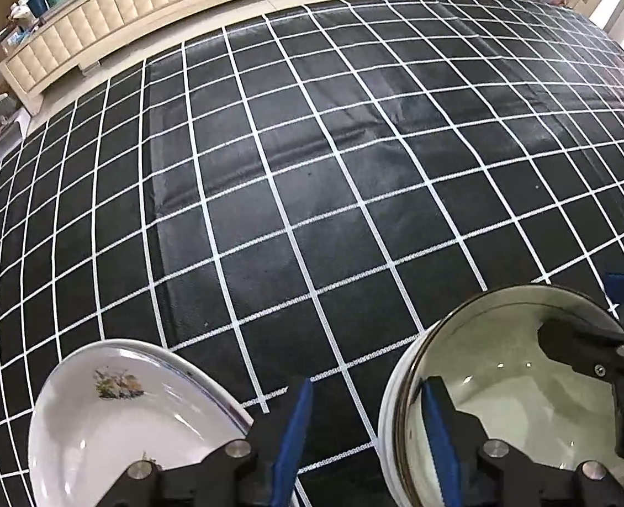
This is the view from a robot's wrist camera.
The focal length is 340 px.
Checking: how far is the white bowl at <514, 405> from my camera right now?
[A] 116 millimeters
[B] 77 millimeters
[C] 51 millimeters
A
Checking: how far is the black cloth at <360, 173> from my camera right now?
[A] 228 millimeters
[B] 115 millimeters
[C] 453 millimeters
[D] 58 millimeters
A
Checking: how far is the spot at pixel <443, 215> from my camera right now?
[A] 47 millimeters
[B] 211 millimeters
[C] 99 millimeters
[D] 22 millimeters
B
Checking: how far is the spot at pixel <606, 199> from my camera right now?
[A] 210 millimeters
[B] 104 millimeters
A
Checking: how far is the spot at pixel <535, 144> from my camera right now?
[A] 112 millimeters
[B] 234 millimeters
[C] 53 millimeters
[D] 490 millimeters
B
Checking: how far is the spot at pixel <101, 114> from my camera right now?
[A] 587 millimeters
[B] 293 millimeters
B
